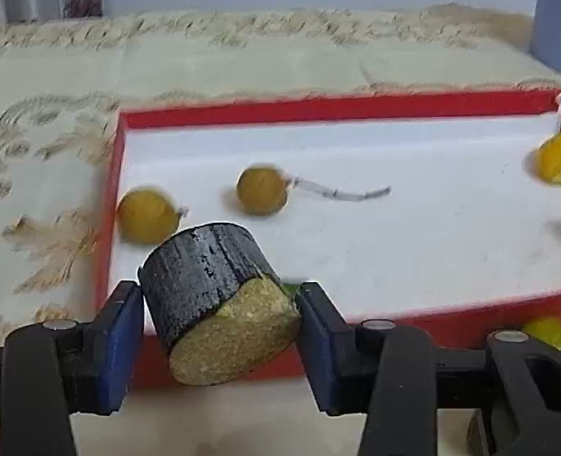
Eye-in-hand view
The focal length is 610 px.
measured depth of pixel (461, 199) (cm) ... 35
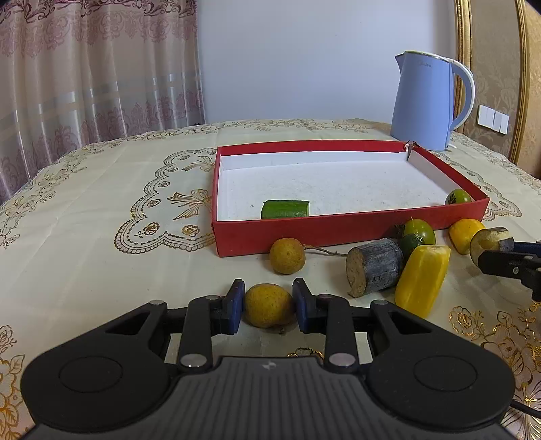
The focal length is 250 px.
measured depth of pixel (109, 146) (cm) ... 51
